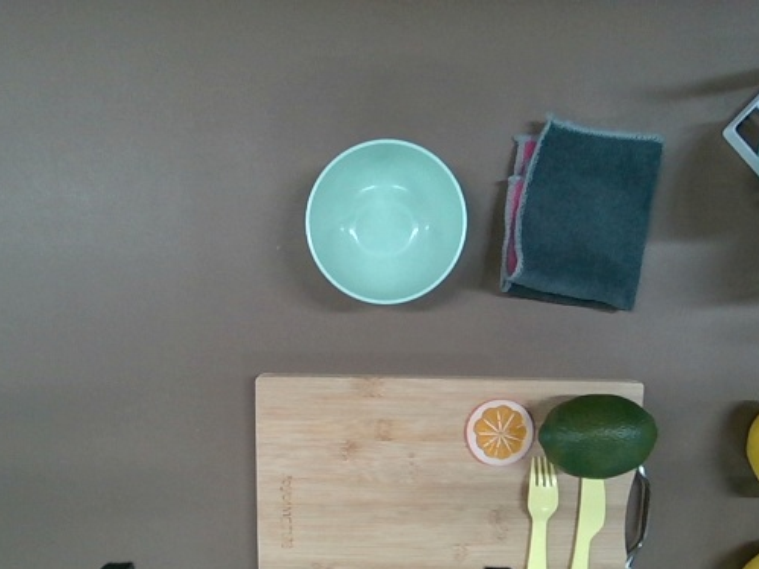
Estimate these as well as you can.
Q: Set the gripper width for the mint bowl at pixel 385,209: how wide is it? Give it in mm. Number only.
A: 120
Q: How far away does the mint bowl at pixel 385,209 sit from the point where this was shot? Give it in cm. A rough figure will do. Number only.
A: 47
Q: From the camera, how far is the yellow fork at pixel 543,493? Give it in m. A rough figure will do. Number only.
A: 0.50
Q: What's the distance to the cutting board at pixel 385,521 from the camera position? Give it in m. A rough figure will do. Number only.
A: 0.52
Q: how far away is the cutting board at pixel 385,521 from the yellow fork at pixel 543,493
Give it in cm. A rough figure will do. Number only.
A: 14
